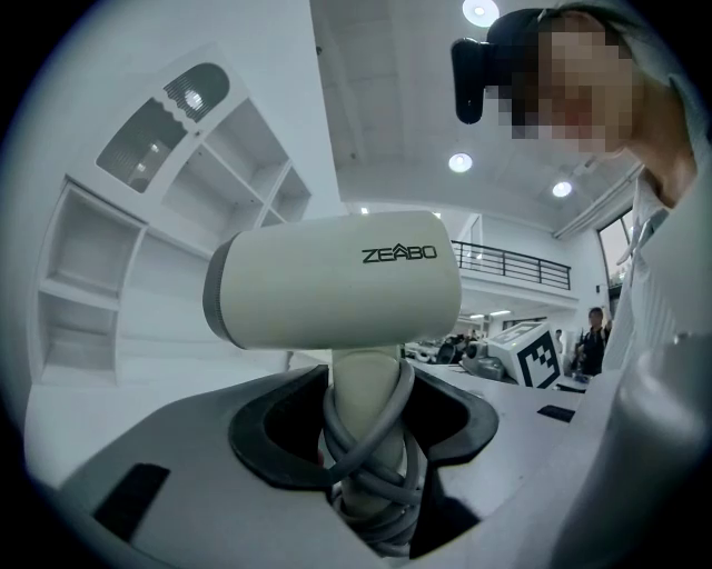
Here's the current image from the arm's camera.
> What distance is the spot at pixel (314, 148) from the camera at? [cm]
Close to 121.8 centimeters.
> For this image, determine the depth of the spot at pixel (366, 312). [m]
It's about 0.070 meters away.
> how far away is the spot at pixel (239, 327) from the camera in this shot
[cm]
7.4 centimeters.
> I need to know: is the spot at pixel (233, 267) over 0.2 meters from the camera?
No.
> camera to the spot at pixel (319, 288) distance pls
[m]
0.071 meters or so.
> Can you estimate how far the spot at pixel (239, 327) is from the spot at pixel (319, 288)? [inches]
Looks like 1.9 inches.
